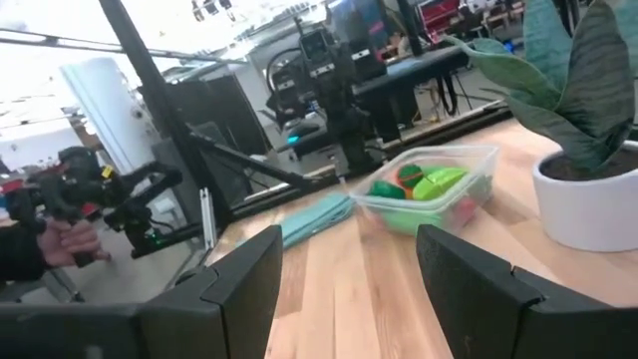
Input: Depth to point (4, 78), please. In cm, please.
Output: 309.8 cm
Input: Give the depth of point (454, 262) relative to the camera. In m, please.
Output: 0.081 m
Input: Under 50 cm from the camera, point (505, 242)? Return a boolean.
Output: True
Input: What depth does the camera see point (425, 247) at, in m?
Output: 0.099 m
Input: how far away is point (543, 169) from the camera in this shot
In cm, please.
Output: 33.9 cm
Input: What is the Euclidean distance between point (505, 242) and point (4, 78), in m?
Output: 4.382 m
